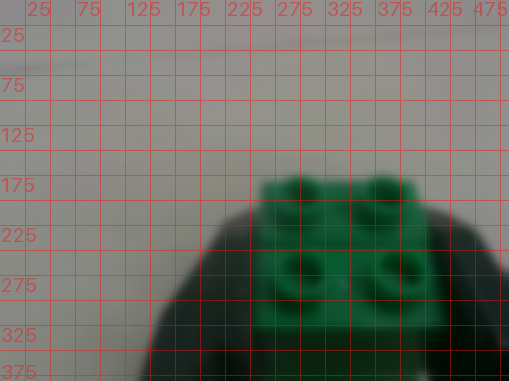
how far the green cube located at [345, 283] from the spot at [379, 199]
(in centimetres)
2.0
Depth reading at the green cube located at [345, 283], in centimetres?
7.0
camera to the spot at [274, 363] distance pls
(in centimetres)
7.4
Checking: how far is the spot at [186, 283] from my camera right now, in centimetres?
6.7
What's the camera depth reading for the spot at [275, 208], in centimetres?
8.1
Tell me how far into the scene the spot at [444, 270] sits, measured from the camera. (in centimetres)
6.8
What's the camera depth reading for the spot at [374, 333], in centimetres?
6.5
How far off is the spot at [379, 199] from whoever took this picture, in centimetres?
8.1
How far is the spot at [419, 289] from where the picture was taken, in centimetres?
6.3
